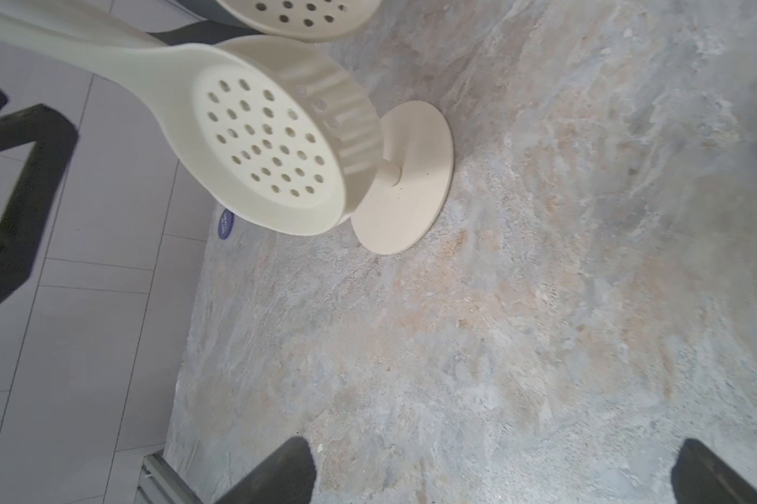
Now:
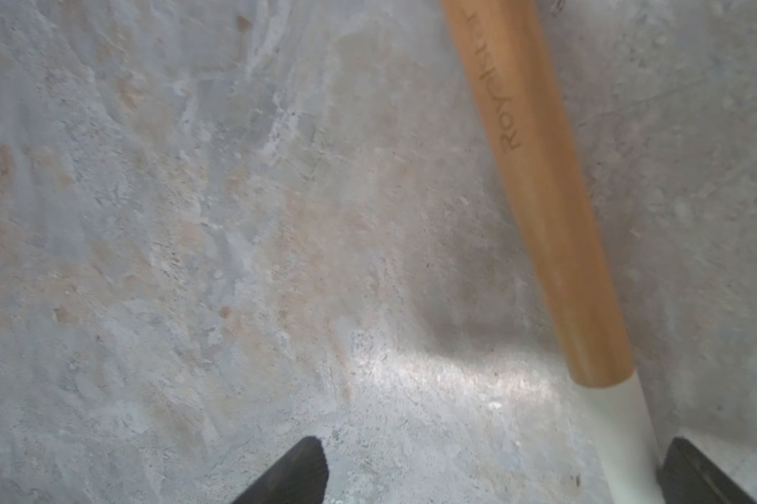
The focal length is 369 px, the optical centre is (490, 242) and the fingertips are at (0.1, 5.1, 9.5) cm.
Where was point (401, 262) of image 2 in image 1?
[726, 301]
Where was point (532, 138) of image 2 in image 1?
out of view
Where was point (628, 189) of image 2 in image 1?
out of view
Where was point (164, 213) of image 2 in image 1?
[554, 266]
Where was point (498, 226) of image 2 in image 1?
out of view
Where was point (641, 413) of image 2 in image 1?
out of view
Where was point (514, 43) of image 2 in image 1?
out of view
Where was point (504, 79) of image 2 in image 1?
out of view
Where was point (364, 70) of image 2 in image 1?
[710, 193]
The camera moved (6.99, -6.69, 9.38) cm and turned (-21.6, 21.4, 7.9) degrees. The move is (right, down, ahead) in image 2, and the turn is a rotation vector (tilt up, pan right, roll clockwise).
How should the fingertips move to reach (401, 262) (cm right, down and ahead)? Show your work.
Match in image 1: (726, 301)
Lens distortion: small
With the camera's turn undone = (726, 301) rotated by (21.6, -21.4, -7.9) degrees = (561, 140)
Disparity in x = 561 - 401 = 160 px
Pixels from centre = 561 - 490 = 71 px
Depth = (focal length * move right - pixels from centre * move ahead) / disparity = (369 * 6.99 - 71 * 9.38) / 160 = (2579.31 - 665.98) / 160 = 1913.33 / 160 = 12.0 cm
Right of the camera = (x - centre x) * depth / focal length = (401 - 490) * 12.0 / 369 = -2.9 cm
Down from the camera = (y - centre y) * depth / focal length = (262 - 242) * 12.0 / 369 = 0.7 cm
Offset = (right, down, depth) - fingertips = (-2.9, 0.7, 12.0) - (0.1, 5.1, 9.5) = (-3.0, -4.4, 2.5) cm
Between the fingers? no
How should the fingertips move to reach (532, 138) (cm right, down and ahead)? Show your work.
Match in image 1: out of view, so can't triangulate
Depth by eye ~ 8.3 cm
Right of the camera ~ 1.0 cm
Down from the camera ~ -2.2 cm
Offset = (right, down, depth) - fingertips = (1.0, -2.2, 8.3) - (0.1, 5.1, 9.5) = (0.9, -7.3, -1.2) cm
Between the fingers? no
